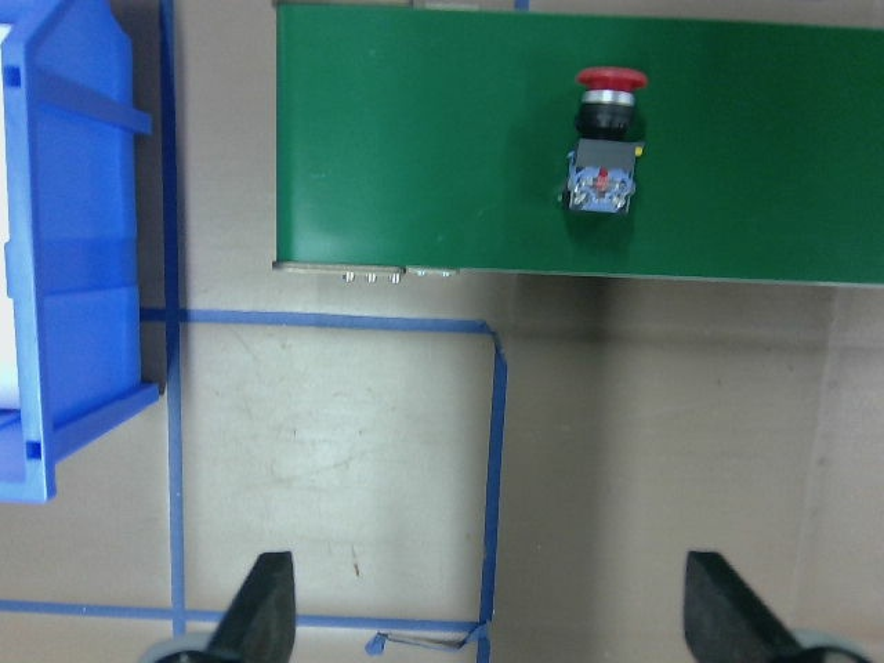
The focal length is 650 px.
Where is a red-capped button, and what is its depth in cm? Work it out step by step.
Pixel: (622, 79)
Edge pixels: (578, 76), (647, 81)
Size in pixels = √((647 - 578)² + (81 - 76)²) = 69 px
Real size ≈ 3.9 cm
Depth = focal length × real size / size in pixels = 650 × 3.9 / 69 = 36.7 cm
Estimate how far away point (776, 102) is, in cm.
36.9
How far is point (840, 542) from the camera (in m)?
0.503
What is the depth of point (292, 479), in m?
0.488
